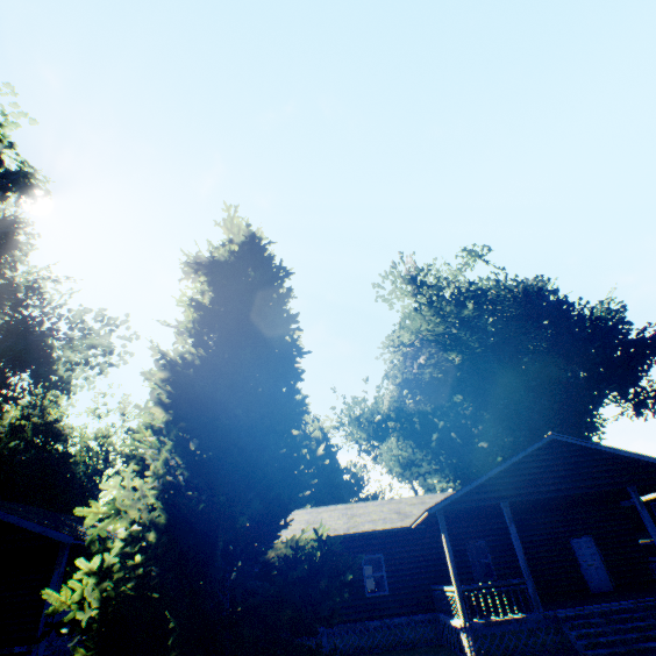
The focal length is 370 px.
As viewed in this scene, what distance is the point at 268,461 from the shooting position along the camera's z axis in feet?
25.5

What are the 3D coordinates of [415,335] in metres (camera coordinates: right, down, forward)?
(7.21, 0.71, 30.23)

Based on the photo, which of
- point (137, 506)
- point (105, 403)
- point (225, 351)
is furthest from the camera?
point (105, 403)

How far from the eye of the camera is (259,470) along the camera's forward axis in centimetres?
785

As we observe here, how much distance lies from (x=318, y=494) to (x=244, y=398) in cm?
5151

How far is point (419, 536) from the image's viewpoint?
17.5m

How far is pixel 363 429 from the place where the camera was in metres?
34.8

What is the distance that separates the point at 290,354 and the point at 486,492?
10.2 meters

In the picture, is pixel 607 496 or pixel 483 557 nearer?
pixel 607 496

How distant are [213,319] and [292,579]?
6.96m

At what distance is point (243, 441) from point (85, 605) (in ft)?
12.2

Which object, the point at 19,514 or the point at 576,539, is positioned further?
the point at 576,539

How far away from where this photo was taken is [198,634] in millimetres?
5835

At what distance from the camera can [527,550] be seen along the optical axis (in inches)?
666

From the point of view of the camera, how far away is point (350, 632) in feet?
51.5

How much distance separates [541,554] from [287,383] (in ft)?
52.8

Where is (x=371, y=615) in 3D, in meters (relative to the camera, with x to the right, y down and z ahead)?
(1.93, 12.72, 15.91)

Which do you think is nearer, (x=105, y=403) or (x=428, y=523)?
(x=428, y=523)

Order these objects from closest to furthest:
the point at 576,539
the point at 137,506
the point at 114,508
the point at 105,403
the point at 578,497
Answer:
the point at 137,506 < the point at 114,508 < the point at 578,497 < the point at 576,539 < the point at 105,403

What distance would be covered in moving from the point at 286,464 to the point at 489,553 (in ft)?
47.6

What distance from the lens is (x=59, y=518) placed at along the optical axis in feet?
50.0

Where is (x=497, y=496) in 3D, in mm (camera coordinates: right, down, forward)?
(6493, 6476, 13860)

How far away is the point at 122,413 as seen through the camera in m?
40.2
